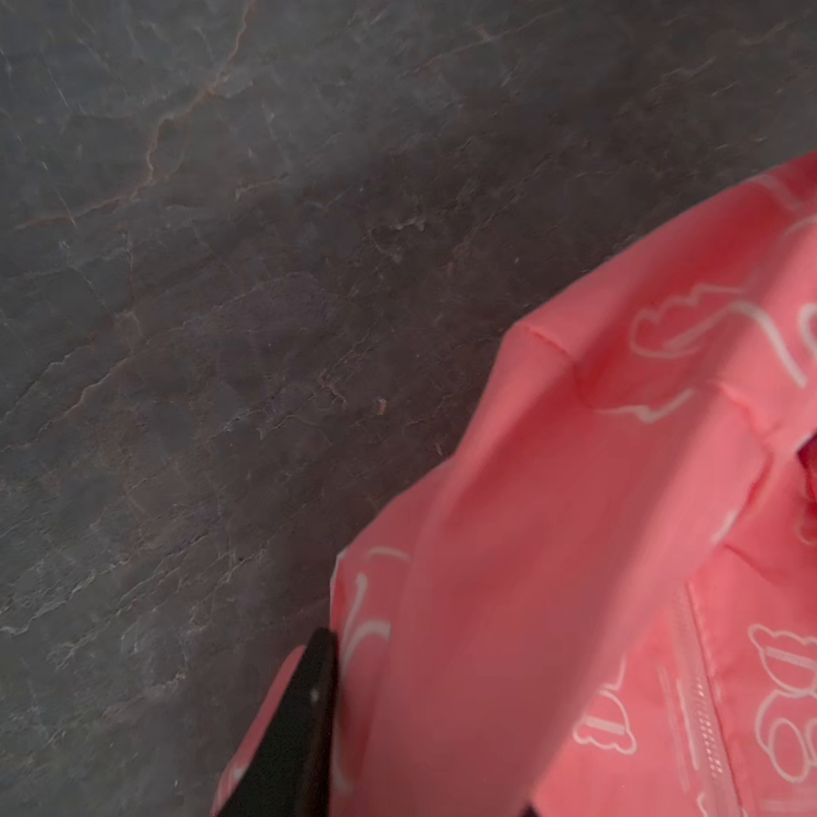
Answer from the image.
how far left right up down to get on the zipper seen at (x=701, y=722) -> Right: 145 mm, down: 120 mm
